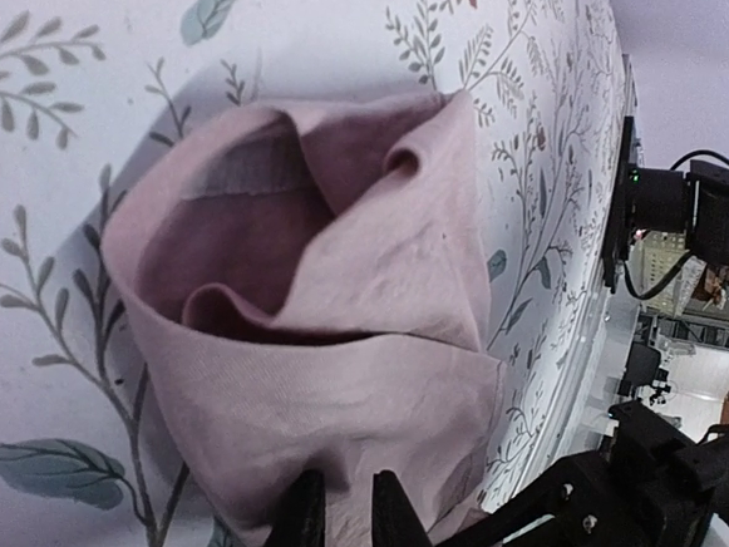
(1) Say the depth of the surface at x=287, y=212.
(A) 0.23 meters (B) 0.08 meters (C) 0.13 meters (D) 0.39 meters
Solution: B
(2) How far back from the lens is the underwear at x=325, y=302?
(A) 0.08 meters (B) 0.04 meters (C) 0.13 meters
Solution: A
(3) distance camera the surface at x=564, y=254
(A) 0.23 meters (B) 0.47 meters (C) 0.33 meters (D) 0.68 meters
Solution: A
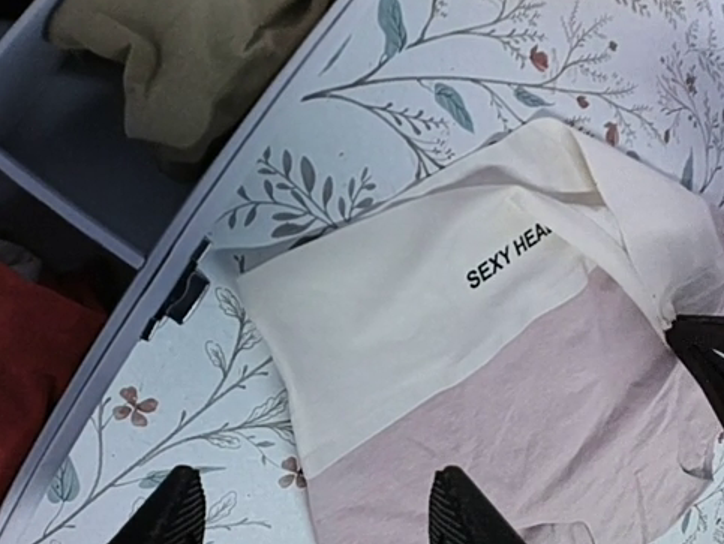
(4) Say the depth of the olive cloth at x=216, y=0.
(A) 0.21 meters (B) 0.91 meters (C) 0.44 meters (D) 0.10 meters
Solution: D
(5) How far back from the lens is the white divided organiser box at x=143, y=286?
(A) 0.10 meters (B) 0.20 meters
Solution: A
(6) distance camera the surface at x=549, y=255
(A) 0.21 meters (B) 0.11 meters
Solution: A
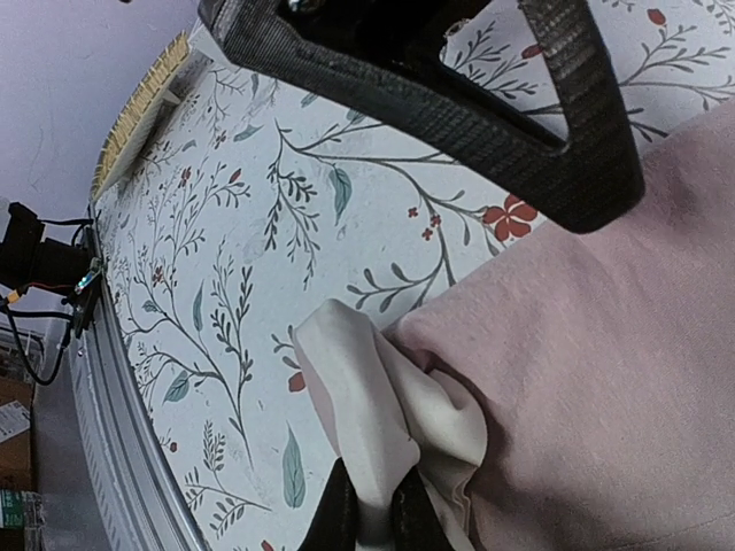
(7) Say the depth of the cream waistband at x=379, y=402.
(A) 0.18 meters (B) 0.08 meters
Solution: B
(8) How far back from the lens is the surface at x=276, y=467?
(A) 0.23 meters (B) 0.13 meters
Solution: B
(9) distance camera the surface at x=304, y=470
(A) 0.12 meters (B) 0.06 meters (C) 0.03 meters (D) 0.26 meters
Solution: A
